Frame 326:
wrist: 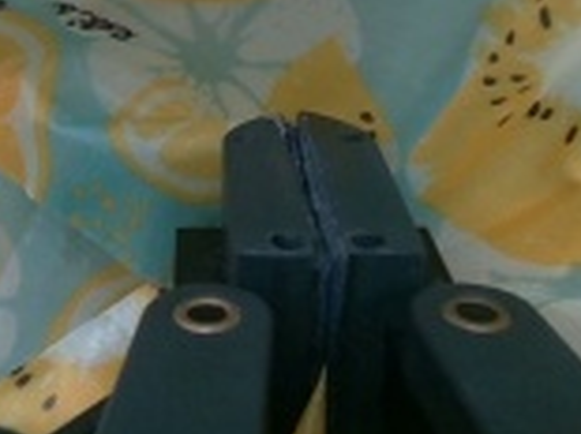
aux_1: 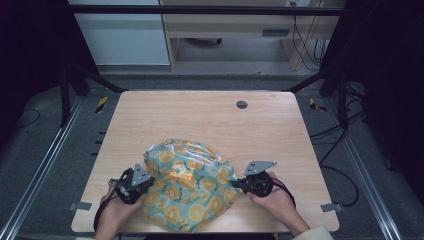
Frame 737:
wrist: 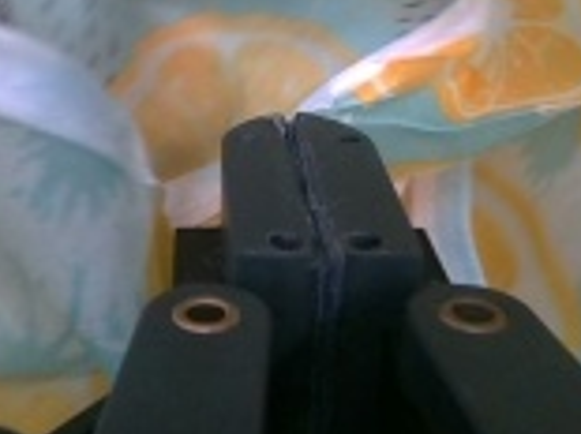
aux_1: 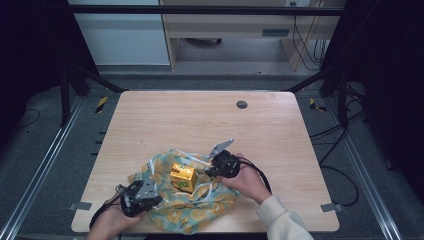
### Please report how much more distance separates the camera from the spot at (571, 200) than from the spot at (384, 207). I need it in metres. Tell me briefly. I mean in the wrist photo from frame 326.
Estimated 0.026 m.

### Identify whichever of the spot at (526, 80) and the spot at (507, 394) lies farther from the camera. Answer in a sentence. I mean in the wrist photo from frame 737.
The spot at (526, 80) is farther.

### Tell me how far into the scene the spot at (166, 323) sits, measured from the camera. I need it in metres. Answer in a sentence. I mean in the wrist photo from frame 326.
That's 0.071 m.

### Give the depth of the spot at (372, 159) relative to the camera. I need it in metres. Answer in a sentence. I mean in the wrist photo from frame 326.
The camera is 0.097 m from the spot at (372, 159).

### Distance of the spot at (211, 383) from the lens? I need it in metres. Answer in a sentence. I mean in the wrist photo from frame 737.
It's roughly 0.064 m from the lens.

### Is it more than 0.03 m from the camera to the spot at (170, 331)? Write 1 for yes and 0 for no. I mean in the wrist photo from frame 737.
1

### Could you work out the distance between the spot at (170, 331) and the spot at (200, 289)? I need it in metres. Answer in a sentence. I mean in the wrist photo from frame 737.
I get 0.007 m.

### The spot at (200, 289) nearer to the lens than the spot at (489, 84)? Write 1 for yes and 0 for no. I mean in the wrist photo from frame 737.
1

